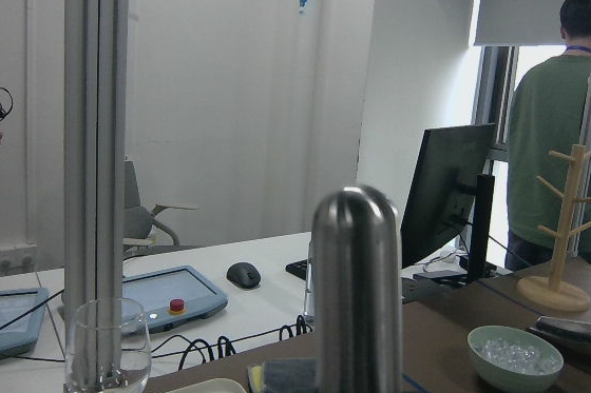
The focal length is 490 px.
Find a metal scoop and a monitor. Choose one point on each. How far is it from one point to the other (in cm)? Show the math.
Metal scoop: at (588, 340), depth ≈ 80.4 cm
Monitor: at (454, 153), depth ≈ 113.3 cm
Gap across the image ≈ 33.9 cm
Depth gap = 113.3 − 80.4 = 32.9 cm
Total distance = √(gap across the image² + depth gap²) = √(33.9² + 32.9²) = 47.2 cm
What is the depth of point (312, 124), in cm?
269.5
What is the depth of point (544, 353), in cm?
75.2
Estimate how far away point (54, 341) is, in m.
0.93
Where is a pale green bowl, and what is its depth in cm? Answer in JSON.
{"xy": [515, 382], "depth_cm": 67.4}
